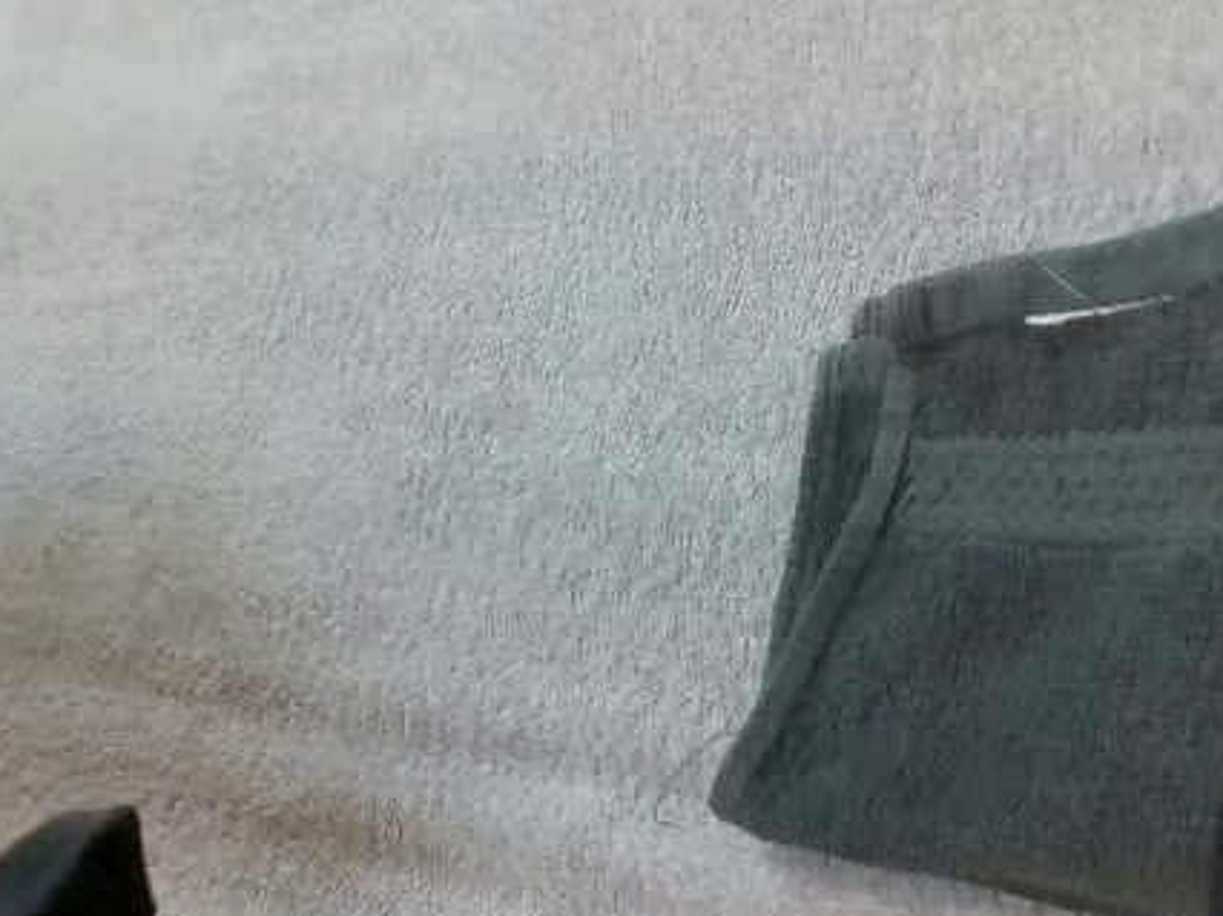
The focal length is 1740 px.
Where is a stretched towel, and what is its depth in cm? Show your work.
Pixel: (1112, 564)
Endpoints: (1075, 903), (1088, 249)
Apparent size = √((1088 − 1075)² + (903 − 249)²) = 654 px
Physical size ≈ 14.9 cm
Distance from the camera = focal length × physical size / apparent size = 1740 × 14.9 / 654 = 39.6 cm
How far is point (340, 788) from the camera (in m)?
0.50
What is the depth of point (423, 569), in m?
0.51
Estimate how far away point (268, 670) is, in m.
0.53
